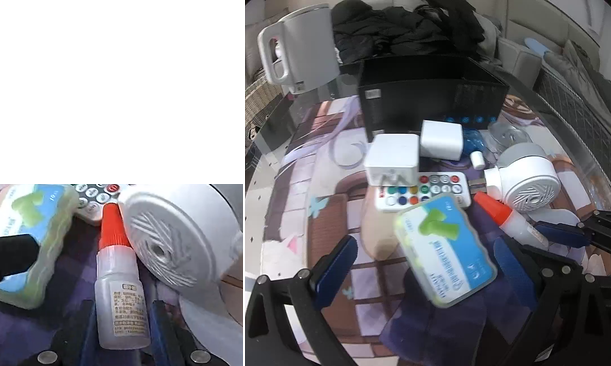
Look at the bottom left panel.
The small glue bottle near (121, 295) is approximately 2.0 centimetres in width.
